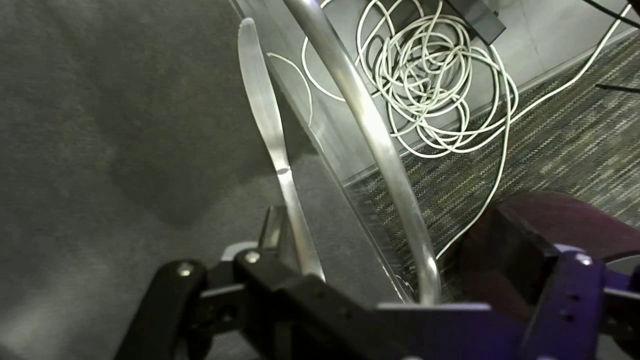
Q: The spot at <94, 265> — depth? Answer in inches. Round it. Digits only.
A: 11
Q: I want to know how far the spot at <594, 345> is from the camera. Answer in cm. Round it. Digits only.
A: 7
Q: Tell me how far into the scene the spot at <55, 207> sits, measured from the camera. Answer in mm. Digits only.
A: 270
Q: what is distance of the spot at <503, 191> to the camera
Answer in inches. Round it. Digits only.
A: 52
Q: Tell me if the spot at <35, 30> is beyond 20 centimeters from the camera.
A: Yep.
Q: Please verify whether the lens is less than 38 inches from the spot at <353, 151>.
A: Nope.
